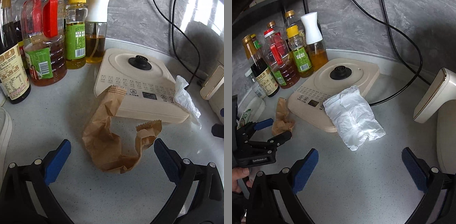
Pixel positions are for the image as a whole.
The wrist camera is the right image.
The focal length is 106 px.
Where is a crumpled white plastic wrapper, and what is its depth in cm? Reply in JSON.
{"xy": [354, 117], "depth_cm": 17.7}
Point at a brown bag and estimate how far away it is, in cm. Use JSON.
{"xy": [282, 120], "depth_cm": 18.1}
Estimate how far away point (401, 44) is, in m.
0.203
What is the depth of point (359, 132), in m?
0.172
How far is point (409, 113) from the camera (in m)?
0.212
